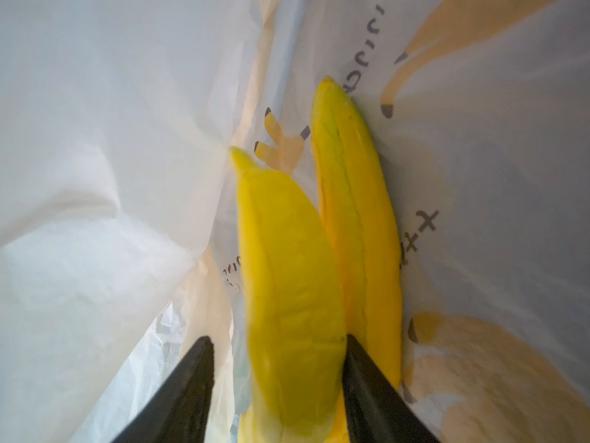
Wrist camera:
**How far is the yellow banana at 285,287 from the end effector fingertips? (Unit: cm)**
I estimate 3.5 cm.

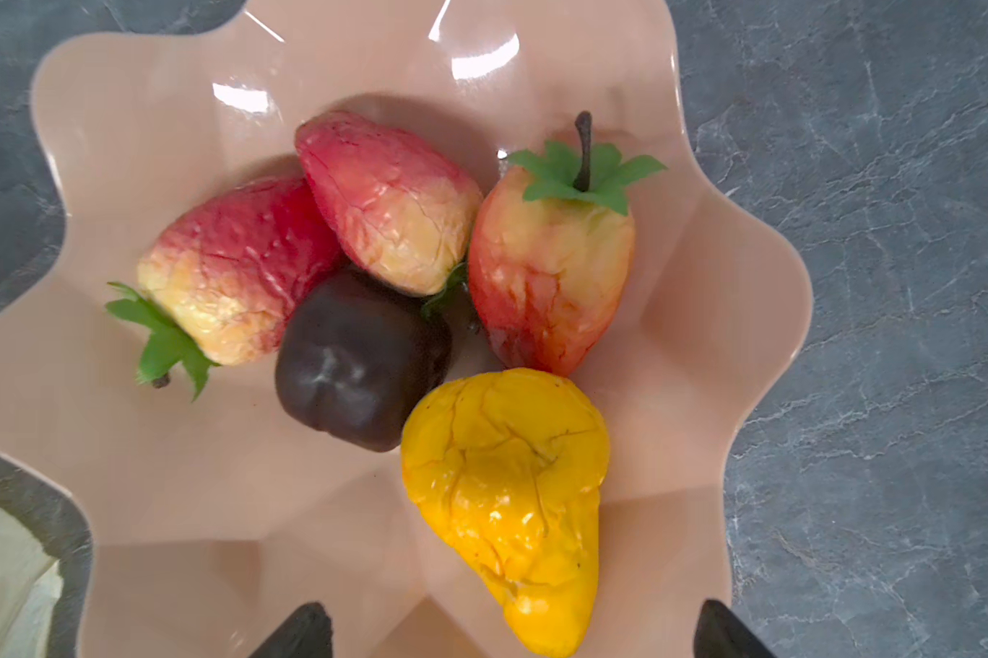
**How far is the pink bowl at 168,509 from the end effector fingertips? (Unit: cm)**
I estimate 15.1 cm.

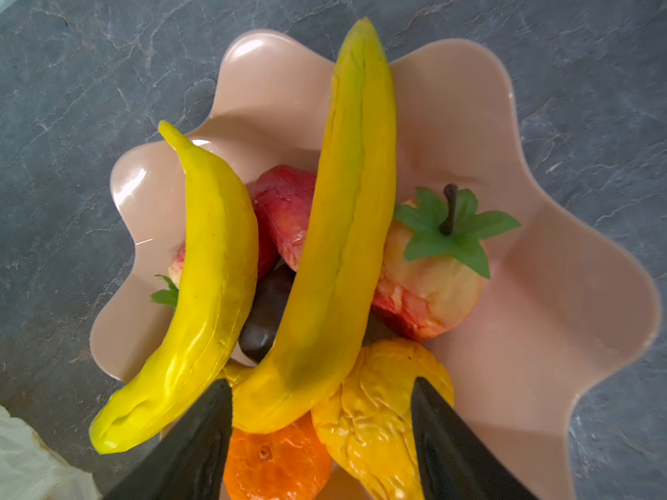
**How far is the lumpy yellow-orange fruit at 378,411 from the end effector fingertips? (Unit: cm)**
I estimate 3.2 cm.

